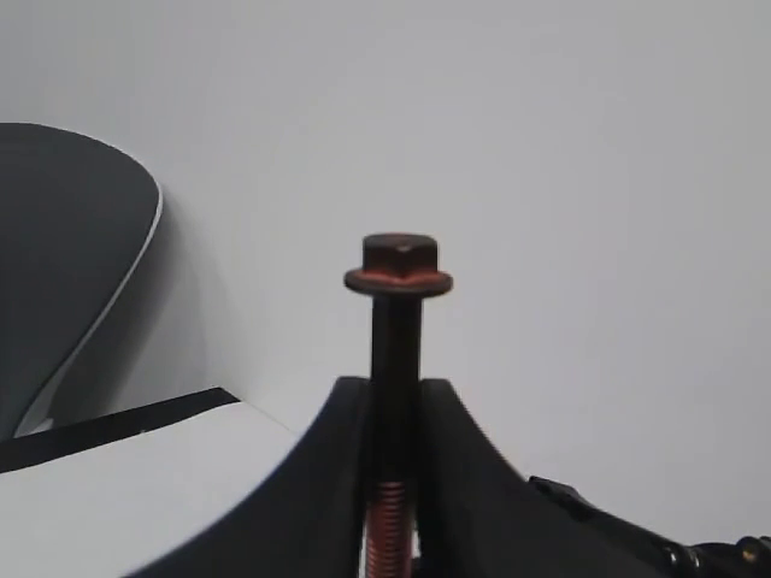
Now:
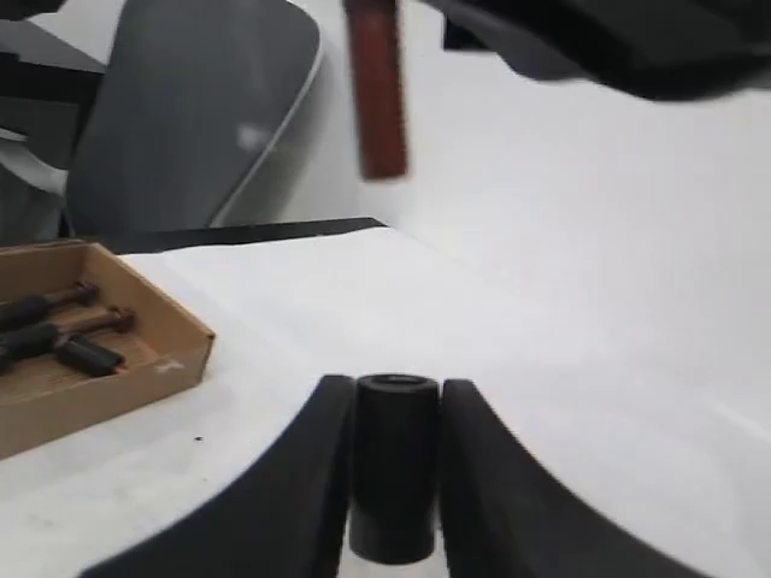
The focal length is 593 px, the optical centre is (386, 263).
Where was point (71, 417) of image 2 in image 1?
out of view
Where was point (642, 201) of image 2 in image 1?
[481, 393]
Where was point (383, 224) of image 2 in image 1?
[230, 397]
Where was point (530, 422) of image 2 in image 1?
out of view
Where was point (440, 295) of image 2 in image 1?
hidden
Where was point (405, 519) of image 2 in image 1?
moved
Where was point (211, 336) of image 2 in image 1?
out of view
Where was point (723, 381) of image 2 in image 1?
out of view
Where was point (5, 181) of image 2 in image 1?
out of view
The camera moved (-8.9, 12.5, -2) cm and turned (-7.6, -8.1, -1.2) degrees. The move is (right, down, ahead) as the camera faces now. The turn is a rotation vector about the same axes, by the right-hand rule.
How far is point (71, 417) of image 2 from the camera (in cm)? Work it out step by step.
Match in image 1: out of view, so can't triangulate
Estimated depth ≈ 33.4 cm
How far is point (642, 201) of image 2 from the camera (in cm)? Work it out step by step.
Match in image 1: (481, 393)
Lens distortion: small
Without the rotation = (481, 393) rotated by (7.6, 8.1, 1.2) degrees = (565, 318)
Parallax in y = 318 - 201 = 117 px
Pixels from centre = 318 - 263 = 55 px
Depth = (focal length × move down - pixels from centre × move ahead) / parallax = (593 × 12.5 - 55 × (-2)) / 117 = (7412.5 - (-110)) / 117 = 7522.5 / 117 = 64.3 cm
